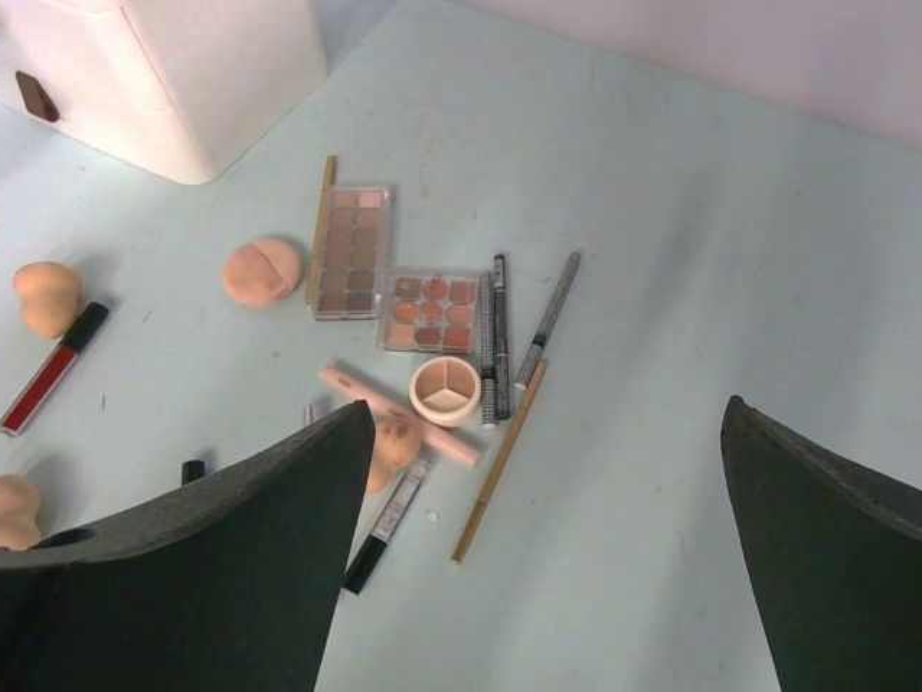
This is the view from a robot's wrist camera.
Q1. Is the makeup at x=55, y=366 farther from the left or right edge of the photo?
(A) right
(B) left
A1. A

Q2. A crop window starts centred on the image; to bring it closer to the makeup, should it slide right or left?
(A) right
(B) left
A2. B

